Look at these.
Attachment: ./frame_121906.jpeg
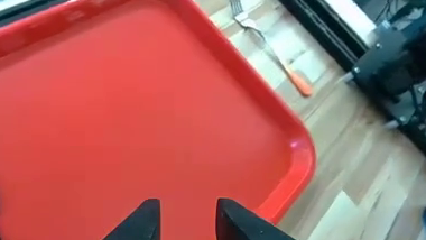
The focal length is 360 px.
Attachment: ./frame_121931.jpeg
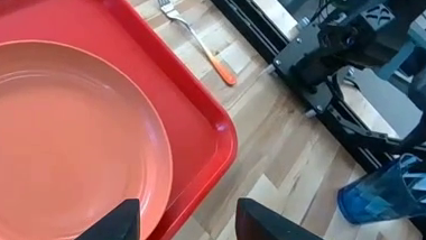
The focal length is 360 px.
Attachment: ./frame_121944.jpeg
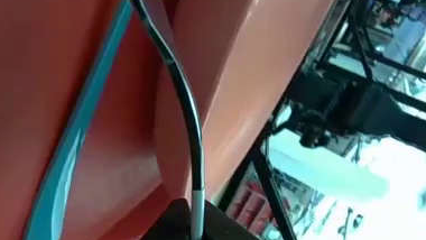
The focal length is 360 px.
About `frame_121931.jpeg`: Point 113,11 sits 518 millimetres from the camera.
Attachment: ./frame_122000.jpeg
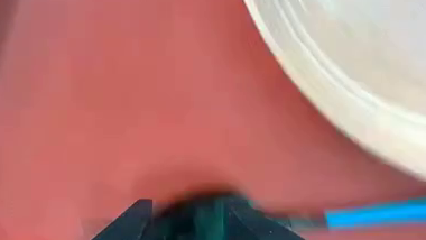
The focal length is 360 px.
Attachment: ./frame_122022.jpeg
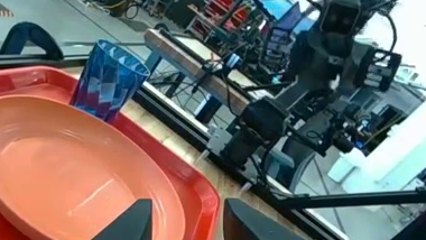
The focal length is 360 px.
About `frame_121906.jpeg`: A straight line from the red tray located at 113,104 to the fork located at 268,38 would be 302 millimetres long.
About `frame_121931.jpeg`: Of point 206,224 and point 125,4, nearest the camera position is point 206,224.
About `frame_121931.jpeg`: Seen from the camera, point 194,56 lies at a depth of 581 millimetres.
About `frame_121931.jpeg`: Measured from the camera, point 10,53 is 360 millimetres away.
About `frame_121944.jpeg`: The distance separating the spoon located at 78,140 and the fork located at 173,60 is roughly 50 millimetres.
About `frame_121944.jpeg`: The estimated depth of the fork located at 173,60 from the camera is 88 millimetres.
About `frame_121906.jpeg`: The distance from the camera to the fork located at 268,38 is 610 millimetres.
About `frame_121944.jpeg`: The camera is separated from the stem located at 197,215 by 87 millimetres.
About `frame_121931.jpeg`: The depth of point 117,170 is 397 millimetres.
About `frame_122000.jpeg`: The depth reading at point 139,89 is 160 millimetres.
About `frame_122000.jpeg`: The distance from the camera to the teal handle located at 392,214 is 180 millimetres.
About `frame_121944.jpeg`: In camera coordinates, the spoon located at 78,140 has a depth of 116 millimetres.
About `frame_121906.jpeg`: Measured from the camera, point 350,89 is 653 millimetres away.
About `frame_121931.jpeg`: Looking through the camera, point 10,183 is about 324 millimetres away.
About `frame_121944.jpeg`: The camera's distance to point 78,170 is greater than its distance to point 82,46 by 28 millimetres.
